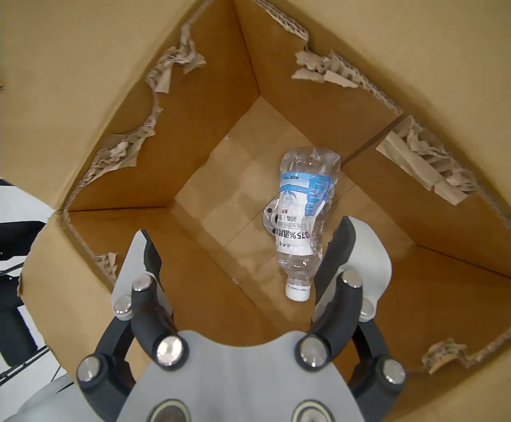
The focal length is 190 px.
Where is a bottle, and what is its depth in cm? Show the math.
Pixel: (309, 170)
Edges: (289, 298), (313, 147)
Size in the image = sqrt((313 - 289)^2 + (298 - 147)^2) = 153 px
Real size: about 18.6 cm
Distance from the camera = focal length * real size / size in the image = 190 * 18.6 / 153 = 23.1 cm
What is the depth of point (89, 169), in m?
0.17
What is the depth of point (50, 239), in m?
0.17
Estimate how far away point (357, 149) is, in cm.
18.1
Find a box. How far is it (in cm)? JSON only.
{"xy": [208, 126], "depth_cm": 24.3}
